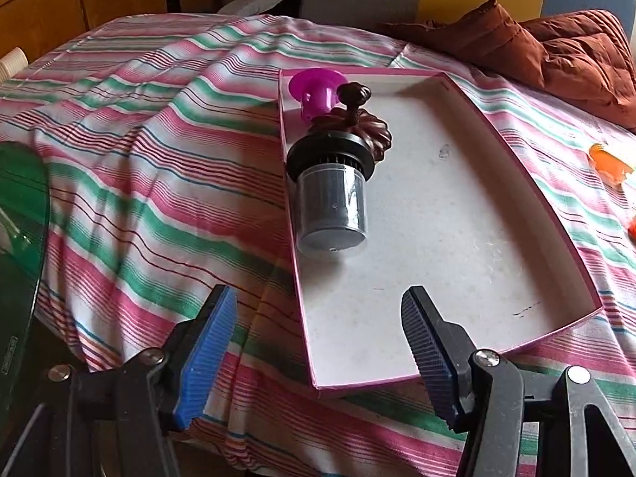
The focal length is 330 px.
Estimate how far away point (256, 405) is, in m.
0.15
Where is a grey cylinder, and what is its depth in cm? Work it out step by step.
Position in the image: (330, 202)
Edges: (329, 163), (332, 251)
Size in the image = √((332 - 329)² + (251 - 163)²) = 88 px
Real size ≈ 5.2 cm
Depth = focal length · real size / size in the image = 330 · 5.2 / 88 = 19.5 cm
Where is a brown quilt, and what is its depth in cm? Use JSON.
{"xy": [578, 57], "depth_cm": 41.4}
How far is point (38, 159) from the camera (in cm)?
26.4
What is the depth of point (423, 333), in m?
0.09
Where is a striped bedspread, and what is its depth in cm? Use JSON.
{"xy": [150, 118], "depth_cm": 28.8}
